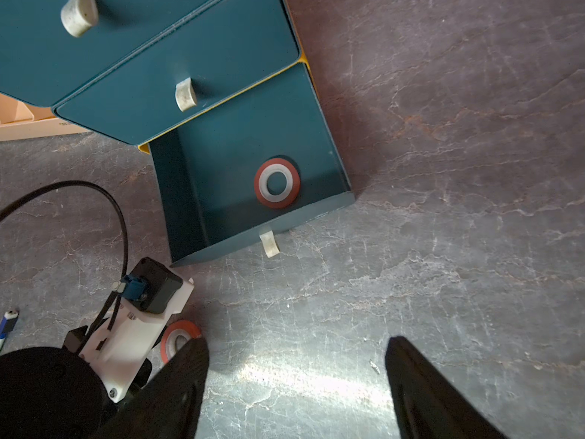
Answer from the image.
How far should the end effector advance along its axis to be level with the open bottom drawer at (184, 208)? 19.6 centimeters.
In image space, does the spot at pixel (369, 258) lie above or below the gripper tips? Above.
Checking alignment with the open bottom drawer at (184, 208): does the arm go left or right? Left.
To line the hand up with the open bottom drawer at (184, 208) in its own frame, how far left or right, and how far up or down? Left by 12.7 centimeters / down by 4.0 centimeters.
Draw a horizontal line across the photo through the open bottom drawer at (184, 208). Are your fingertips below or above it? Below.
